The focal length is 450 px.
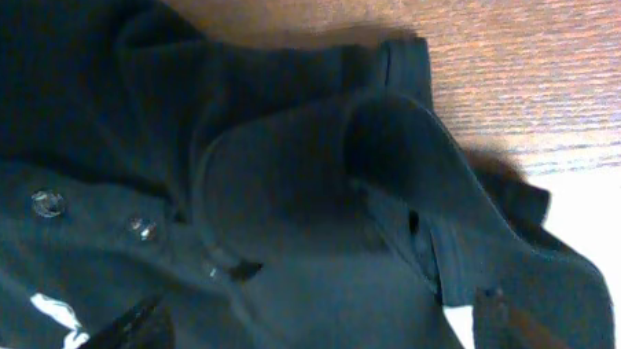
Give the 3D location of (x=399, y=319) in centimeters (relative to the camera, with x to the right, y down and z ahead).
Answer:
(3.7, 6.0, 18.7)

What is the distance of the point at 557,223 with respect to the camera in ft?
0.653

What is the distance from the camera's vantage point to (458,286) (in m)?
0.185

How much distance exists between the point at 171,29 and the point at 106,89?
0.122 feet

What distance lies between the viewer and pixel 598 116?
18.8 centimetres

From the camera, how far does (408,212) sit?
0.571 feet

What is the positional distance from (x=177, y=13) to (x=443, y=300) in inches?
6.78

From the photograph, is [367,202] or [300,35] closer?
[367,202]

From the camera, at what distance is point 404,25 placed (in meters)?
0.190

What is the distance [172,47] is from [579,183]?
0.598 feet

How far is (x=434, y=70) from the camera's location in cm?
19.2

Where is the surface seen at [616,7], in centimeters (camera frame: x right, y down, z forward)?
(12.5, -6.8, 17.9)

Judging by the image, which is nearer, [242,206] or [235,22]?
[242,206]

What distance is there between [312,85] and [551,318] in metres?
0.134

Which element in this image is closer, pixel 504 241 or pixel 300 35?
pixel 504 241

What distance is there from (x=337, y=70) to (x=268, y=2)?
1.87 inches

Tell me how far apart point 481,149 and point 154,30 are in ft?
0.491

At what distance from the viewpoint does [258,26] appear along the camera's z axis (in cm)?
19.7

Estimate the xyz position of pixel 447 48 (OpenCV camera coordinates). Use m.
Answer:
(0.059, -0.054, 0.190)

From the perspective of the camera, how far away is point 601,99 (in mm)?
187

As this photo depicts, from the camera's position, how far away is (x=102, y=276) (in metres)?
0.186
